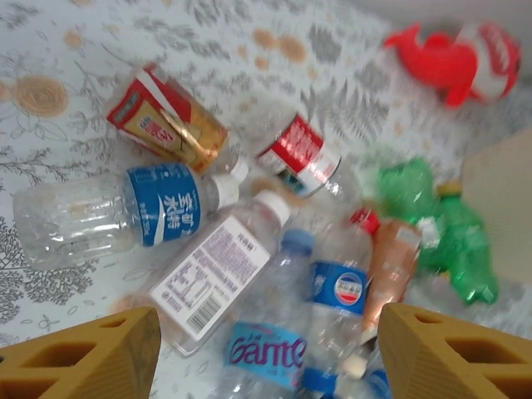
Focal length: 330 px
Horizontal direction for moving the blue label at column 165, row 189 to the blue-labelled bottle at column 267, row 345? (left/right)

right

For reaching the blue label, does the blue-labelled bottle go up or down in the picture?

up

